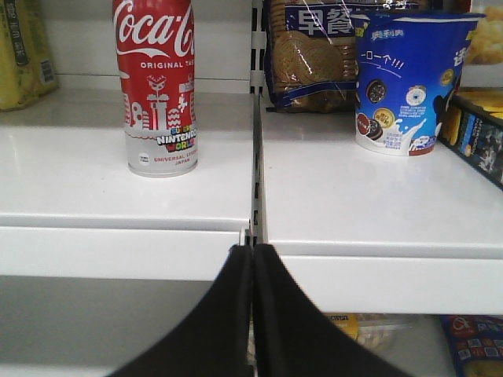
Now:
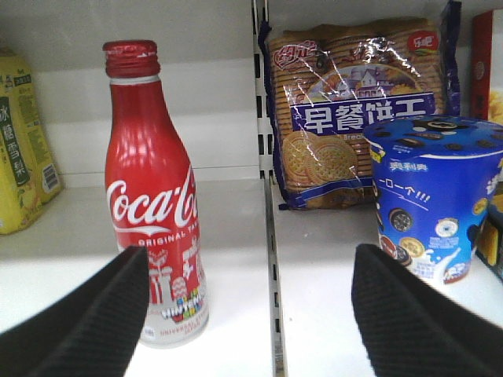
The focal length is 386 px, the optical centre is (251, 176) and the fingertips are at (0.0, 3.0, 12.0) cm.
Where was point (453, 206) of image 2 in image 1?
[424, 72]
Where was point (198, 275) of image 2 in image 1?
[191, 115]
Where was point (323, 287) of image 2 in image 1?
[302, 153]
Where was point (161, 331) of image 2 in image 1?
[155, 157]
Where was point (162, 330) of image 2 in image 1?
[156, 156]
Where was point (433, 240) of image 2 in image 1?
[403, 109]
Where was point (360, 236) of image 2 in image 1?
[339, 129]
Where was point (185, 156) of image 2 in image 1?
out of view
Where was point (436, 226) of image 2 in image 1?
[407, 94]
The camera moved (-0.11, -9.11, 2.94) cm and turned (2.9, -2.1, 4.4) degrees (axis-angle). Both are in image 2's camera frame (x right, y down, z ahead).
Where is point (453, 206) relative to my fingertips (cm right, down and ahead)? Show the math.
Match in image 1: (424, 72)
Lens distortion: small
With the camera's turn undone = (424, 72) rotated by (-2.9, 2.1, -4.4) degrees = (431, 78)
Shift in y = 78 - 206 = -128 px
Pixels from centre = 78 - 176 = -98 px
Depth = (focal length * move down - pixels from centre * move ahead) / shift = (386 * (-9.11) - (-98) * 2.94) / (-128) = (-3516.46 - (-288.12)) / (-128) = -3228.34 / (-128) = 25.2 cm
Right of the camera = (x - centre x) * depth / focal length = (453 - 251) * 25.2 / 386 = 13.2 cm
Down from the camera = (y - centre y) * depth / focal length = (206 - 176) * 25.2 / 386 = 2.0 cm
From the fingertips = (right, down, depth) - fingertips = (13.2, 2.0, 25.2) - (0.0, 3.0, 12.0) = (13.2, -1.0, 13.2) cm
Between the fingers? no
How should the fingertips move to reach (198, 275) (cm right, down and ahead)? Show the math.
Match in image 1: (191, 115)
Lens distortion: small
With the camera's turn undone = (191, 115) rotated by (-2.9, 2.1, -4.4) degrees = (202, 139)
Shift in y = 139 - 275 = -136 px
Pixels from centre = 139 - 176 = -37 px
Depth = (focal length * move down - pixels from centre * move ahead) / shift = (386 * (-9.11) - (-37) * 2.94) / (-136) = (-3516.46 - (-108.78)) / (-136) = -3407.68 / (-136) = 25.1 cm
Right of the camera = (x - centre x) * depth / focal length = (198 - 251) * 25.1 / 386 = -3.4 cm
Down from the camera = (y - centre y) * depth / focal length = (275 - 176) * 25.1 / 386 = 6.4 cm
From the fingertips = (right, down, depth) - fingertips = (-3.4, 6.4, 25.1) - (0.0, 3.0, 12.0) = (-3.4, 3.4, 13.1) cm
Between the fingers? no
